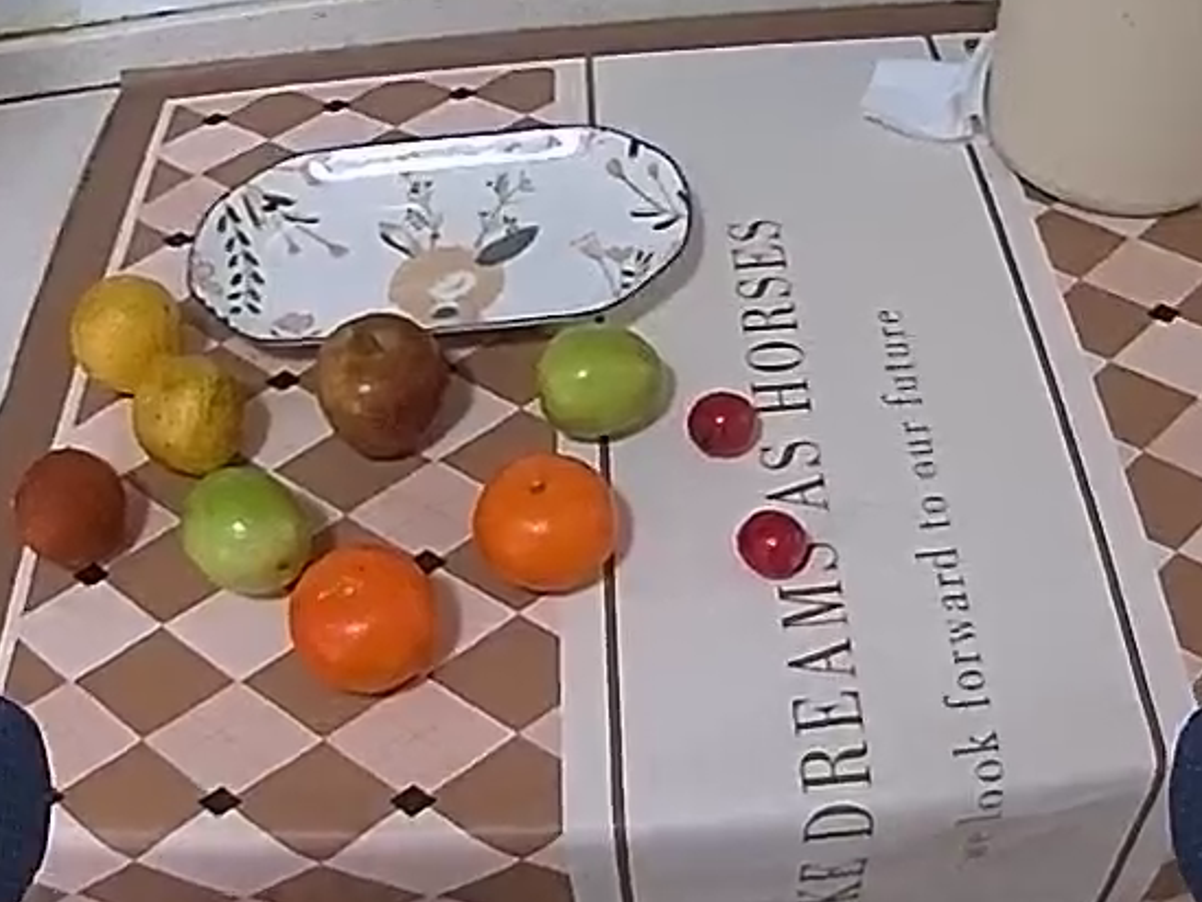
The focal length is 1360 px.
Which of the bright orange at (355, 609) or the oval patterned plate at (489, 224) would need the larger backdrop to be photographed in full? the oval patterned plate
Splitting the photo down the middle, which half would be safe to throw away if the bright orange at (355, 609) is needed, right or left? right
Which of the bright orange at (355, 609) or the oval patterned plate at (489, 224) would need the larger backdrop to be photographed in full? the oval patterned plate
